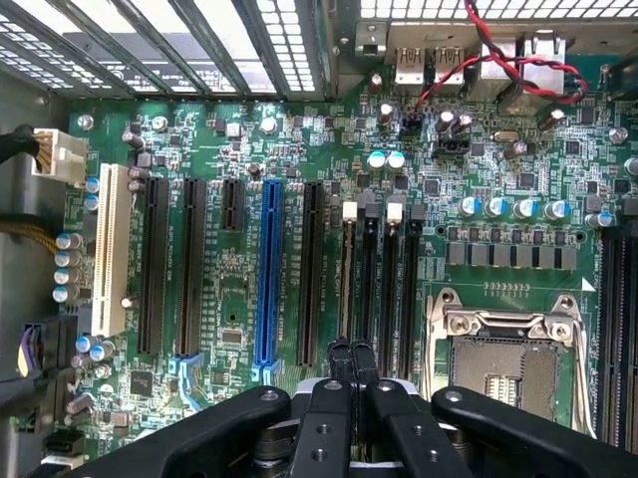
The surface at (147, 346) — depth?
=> about 20 centimeters
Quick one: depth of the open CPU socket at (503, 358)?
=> about 19 centimeters
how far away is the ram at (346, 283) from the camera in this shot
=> about 19 centimeters
